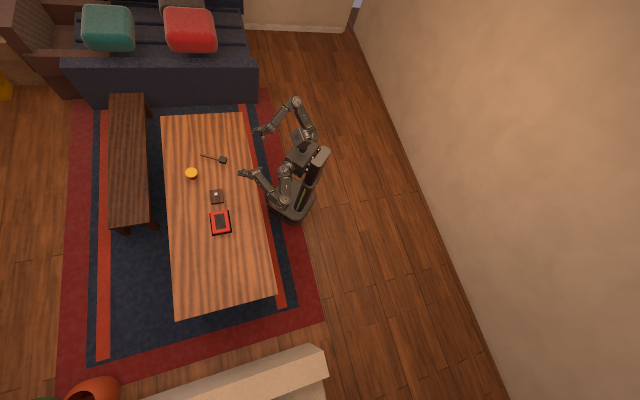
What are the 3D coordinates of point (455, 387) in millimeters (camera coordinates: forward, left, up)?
(2718, -1416, -1959)

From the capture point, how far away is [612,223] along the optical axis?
1.811 metres

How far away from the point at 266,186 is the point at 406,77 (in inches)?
110.54

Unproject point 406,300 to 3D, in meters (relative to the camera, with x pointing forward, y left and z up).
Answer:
(2.955, -0.983, -1.142)

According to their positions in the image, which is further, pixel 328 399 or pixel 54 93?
pixel 54 93

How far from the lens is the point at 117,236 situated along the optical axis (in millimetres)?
2524

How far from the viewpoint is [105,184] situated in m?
2.676

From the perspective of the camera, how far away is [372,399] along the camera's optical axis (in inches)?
98.60

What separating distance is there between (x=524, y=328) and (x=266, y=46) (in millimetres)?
4791

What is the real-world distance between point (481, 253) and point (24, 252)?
175.08 inches

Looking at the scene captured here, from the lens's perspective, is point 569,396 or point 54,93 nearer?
point 569,396

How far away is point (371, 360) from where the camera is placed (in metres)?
2.634

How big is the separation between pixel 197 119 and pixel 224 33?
5.043 feet

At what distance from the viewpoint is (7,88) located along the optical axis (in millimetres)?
2784

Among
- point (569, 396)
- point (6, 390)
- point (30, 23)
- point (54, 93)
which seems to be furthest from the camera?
point (54, 93)

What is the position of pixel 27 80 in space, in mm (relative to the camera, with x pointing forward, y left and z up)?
(2862, 3219, 1315)

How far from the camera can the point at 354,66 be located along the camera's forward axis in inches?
167.88

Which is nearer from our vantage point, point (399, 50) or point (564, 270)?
point (564, 270)

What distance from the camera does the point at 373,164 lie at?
11.766 feet

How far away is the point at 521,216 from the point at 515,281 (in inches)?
26.14

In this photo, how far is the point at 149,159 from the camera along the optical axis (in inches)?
113.53

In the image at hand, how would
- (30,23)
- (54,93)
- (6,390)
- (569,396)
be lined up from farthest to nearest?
(54,93)
(30,23)
(569,396)
(6,390)

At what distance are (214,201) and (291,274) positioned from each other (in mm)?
1171
